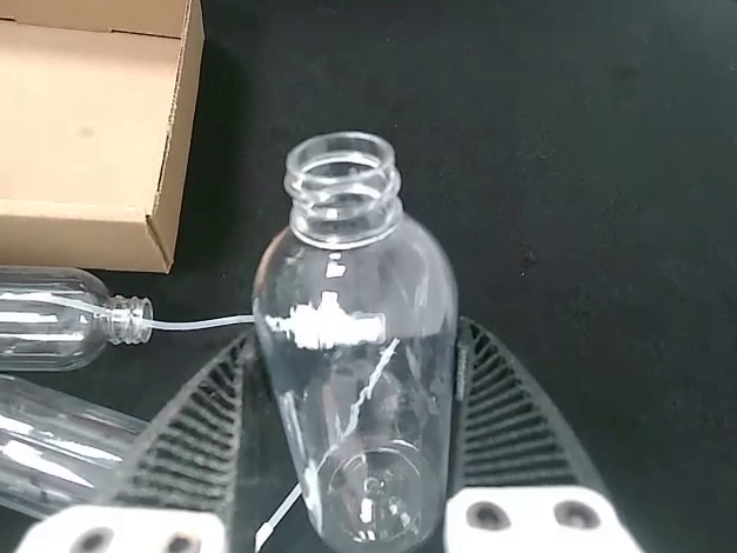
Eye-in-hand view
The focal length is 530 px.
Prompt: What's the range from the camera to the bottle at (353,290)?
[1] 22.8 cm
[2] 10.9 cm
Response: [2] 10.9 cm

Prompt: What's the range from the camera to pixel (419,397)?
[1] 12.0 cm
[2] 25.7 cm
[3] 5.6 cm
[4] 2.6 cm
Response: [1] 12.0 cm

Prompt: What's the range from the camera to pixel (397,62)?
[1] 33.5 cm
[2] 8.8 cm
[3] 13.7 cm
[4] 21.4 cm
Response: [1] 33.5 cm

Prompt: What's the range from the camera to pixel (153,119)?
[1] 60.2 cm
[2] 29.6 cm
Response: [2] 29.6 cm

